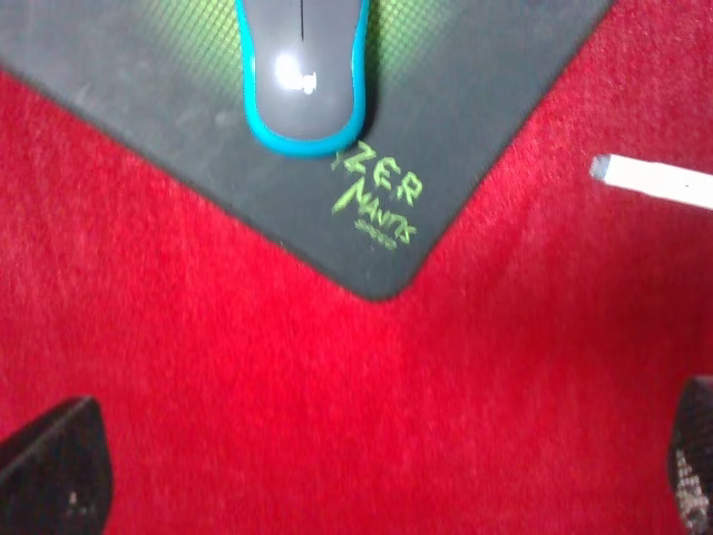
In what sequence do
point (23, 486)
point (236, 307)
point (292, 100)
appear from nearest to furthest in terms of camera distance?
point (23, 486), point (292, 100), point (236, 307)

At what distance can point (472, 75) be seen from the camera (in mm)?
330

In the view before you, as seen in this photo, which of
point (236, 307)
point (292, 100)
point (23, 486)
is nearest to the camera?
point (23, 486)

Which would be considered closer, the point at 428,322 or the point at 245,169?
the point at 245,169

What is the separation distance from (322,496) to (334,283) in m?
0.12

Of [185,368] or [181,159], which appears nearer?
[181,159]

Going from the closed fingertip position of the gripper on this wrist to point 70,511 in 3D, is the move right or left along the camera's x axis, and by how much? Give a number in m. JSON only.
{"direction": "left", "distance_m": 0.048}

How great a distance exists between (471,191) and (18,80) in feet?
0.73

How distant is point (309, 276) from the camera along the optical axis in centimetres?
34.8

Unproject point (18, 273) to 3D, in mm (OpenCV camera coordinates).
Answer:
(-170, 1, 337)

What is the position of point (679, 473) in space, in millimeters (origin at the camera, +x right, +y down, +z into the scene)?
(56, 36, 121)

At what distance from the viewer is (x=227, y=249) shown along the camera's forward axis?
1.122 feet

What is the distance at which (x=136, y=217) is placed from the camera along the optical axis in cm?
33.6

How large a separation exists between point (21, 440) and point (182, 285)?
9.50 inches

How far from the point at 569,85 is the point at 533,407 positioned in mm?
171

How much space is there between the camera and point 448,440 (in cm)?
37.4

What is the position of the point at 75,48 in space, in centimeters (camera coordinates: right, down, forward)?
(-13.2, -10.3, 31.4)

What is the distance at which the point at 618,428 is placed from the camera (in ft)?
1.25

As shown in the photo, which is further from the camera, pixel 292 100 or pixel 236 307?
pixel 236 307

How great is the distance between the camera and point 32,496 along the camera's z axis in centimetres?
9.6

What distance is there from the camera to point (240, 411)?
36.1 cm

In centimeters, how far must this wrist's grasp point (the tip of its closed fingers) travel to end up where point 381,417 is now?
24.9

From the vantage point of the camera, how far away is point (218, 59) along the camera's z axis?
32.0 centimetres

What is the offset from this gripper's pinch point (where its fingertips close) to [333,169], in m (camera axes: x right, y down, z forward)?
(-0.018, -0.081, 0.211)

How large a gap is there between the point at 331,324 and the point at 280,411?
0.06 meters

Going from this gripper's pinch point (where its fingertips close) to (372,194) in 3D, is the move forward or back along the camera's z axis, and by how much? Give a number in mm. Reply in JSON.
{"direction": "forward", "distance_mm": 216}

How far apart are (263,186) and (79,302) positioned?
0.359 ft
